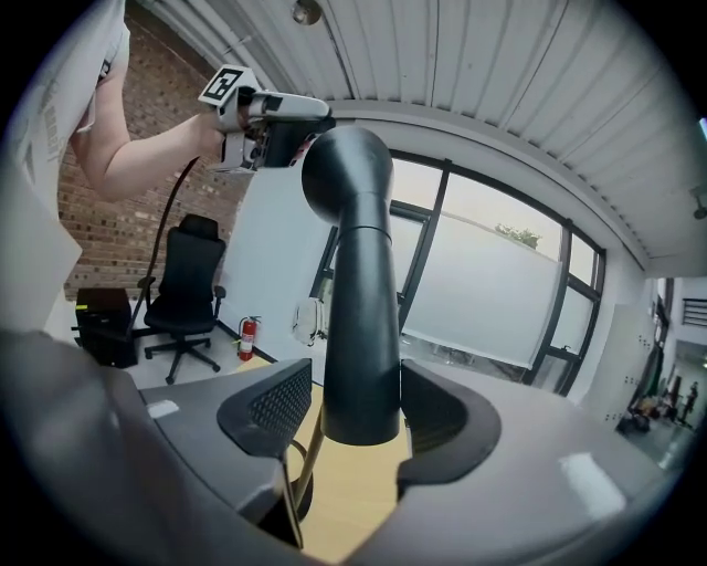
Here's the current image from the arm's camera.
the surface at (481, 187) depth (from camera)	141 centimeters
viewer distance to the surface at (443, 254)	149 centimeters
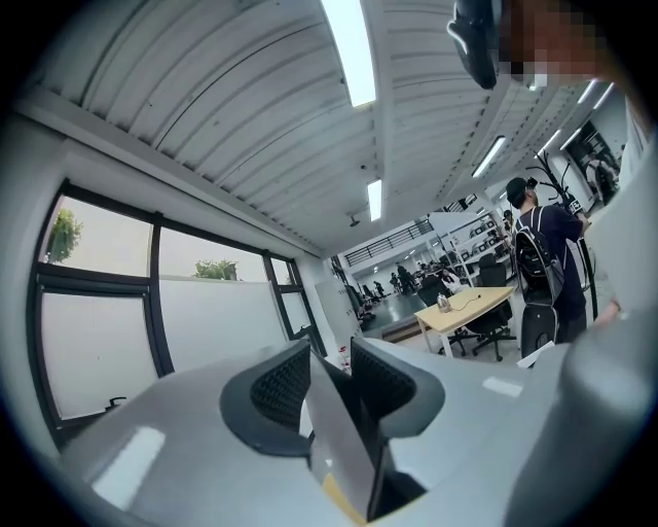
the surface at (188, 268) depth (from camera)	123 centimeters
viewer distance to the surface at (253, 286)	202 centimeters
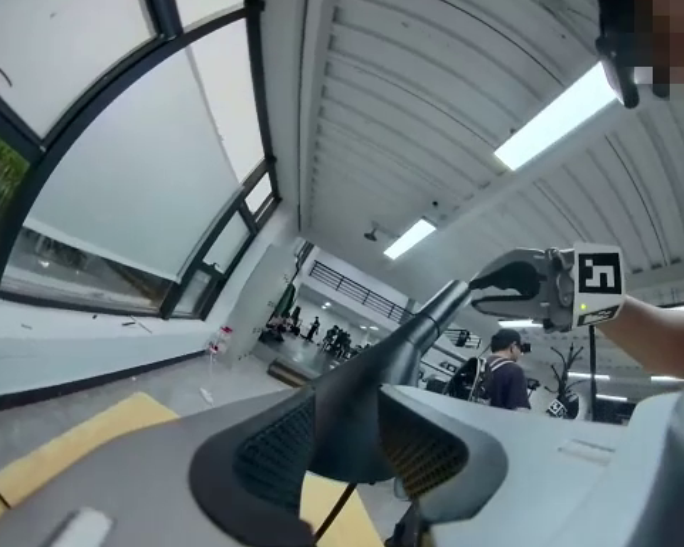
the surface at (202, 169) depth (from camera)	154 centimeters
viewer distance to the surface at (508, 239)	212 centimeters
